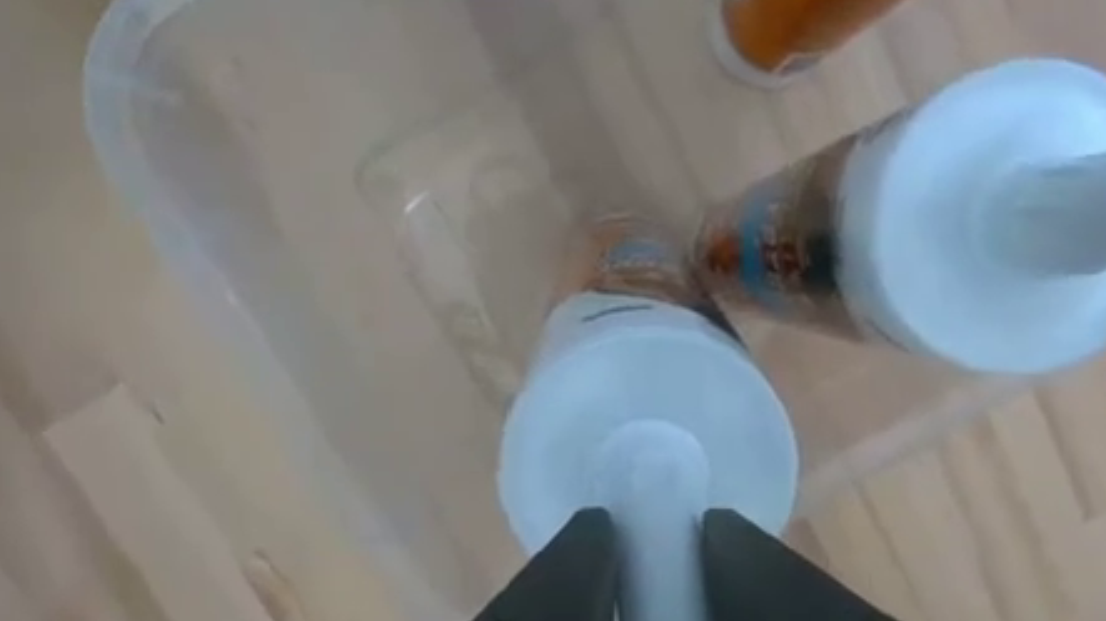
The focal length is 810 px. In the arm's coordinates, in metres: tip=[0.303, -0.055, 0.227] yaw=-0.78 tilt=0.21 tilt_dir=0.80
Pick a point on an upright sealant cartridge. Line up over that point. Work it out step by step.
Upright sealant cartridge: at (645, 460)
Going straight down, the gripper lands at: (660, 540)
Gap right in the picture ≈ -0.003 m
Gap up in the picture ≈ 0.010 m
Picture right, in the arm's axes = (cos(yaw), sin(yaw)) = (cos(-0.78), sin(-0.78)) = (0.711, -0.703)
Picture up, in the arm's axes = (-sin(yaw), cos(yaw)) = (0.703, 0.711)
Move = gap right × picture right + gap up × picture up = -0.003 × (0.711, -0.703) + 0.010 × (0.703, 0.711) = (0.005, 0.009) m
New position = tip + move = (0.303, -0.055) + (0.005, 0.009) = (0.308, -0.046) m
Length of the move = √(0.005² + 0.009²) = 0.010 m
Lined up before moving (within 0.02 m)? 0.010 < 0.02, so yes
